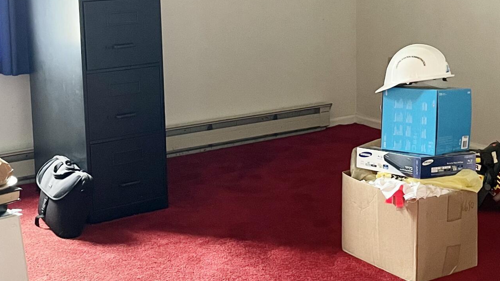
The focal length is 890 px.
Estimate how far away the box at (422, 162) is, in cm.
340.7
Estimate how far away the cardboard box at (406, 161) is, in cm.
340.7
